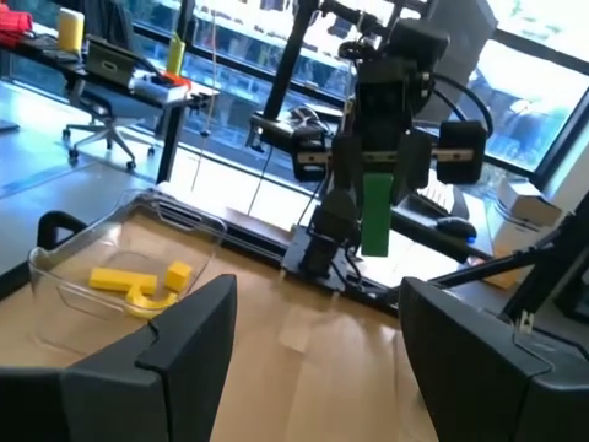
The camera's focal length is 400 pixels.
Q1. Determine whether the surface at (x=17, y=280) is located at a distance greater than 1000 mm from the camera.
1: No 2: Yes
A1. 1

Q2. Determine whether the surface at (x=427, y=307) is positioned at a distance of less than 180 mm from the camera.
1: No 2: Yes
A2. 2

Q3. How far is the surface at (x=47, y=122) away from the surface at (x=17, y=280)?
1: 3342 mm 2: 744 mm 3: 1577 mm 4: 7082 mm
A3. 1

